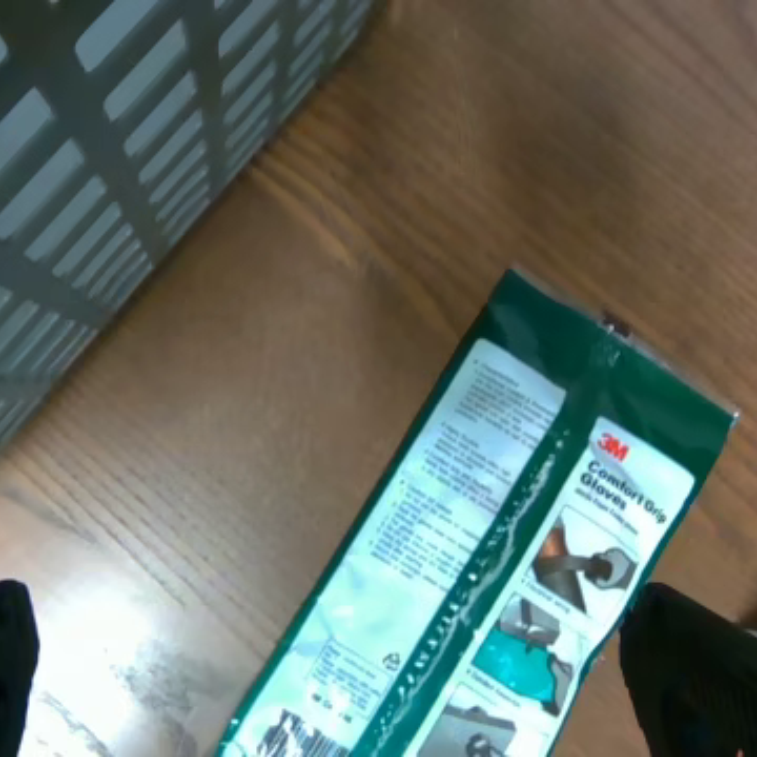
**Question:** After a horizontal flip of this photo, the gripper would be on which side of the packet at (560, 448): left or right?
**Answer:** Right.

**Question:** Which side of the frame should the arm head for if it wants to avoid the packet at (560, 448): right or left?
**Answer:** Left.

